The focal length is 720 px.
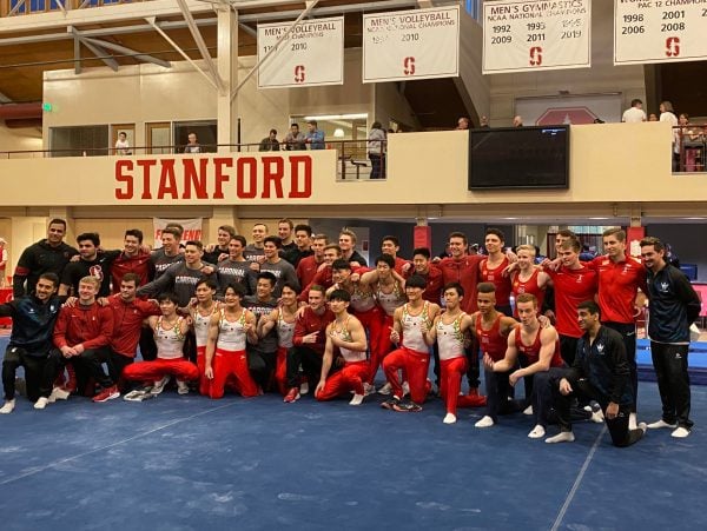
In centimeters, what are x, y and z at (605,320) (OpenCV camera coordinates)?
(226, 50, 648)

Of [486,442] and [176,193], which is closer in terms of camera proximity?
[486,442]

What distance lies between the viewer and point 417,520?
421 centimetres

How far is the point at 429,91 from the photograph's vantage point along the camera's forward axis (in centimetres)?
1925

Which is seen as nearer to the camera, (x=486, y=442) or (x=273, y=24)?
(x=486, y=442)

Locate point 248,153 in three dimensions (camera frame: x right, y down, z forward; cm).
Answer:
(-250, -266, 1709)

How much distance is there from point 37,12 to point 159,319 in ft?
47.8

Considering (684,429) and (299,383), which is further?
(299,383)

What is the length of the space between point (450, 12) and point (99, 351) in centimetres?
1035

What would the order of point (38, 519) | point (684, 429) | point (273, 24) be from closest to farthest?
point (38, 519) < point (684, 429) < point (273, 24)

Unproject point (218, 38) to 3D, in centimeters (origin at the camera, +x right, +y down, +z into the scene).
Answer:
(-328, -553, 1750)

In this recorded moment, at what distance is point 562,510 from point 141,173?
612 inches

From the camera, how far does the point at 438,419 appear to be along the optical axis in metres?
6.78

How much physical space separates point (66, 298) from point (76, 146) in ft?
49.2

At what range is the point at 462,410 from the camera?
7211mm

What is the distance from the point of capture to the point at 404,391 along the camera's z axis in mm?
7723

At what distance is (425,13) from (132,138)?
993cm

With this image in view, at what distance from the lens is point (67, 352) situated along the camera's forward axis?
7242 mm

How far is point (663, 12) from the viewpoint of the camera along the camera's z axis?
13047mm

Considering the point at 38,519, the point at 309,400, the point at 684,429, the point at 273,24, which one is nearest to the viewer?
the point at 38,519

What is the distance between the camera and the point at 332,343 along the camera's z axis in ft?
24.5

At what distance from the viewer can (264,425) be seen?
21.3 ft

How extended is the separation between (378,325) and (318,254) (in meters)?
1.09
